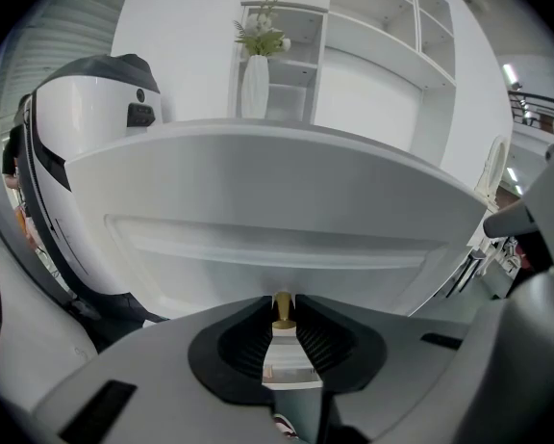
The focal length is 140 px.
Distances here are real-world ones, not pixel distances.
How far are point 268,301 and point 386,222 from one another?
0.10m

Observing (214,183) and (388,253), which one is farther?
(388,253)

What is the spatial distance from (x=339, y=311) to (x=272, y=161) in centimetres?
8.5

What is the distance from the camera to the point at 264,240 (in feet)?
0.30

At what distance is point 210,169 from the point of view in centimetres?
6.6

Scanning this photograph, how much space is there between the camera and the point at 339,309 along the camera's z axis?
0.07 meters

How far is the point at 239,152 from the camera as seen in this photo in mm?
64

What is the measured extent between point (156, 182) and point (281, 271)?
0.316 feet

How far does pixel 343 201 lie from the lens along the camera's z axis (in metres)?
0.08

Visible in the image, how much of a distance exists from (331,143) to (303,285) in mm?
98

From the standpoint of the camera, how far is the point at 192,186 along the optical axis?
6.9cm

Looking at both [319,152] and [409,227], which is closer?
[319,152]

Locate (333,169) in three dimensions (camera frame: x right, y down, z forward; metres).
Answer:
(0.028, -0.027, 0.069)

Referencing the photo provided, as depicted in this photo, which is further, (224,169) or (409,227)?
(409,227)

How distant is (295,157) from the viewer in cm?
6.6

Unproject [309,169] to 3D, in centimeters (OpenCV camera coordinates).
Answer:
(1.6, -2.6, 6.8)

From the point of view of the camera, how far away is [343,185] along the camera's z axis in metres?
0.07

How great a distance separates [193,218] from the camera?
0.254 feet

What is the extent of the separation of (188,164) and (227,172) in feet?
0.07

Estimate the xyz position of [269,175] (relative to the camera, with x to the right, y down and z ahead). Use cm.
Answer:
(-0.4, -2.3, 6.9)
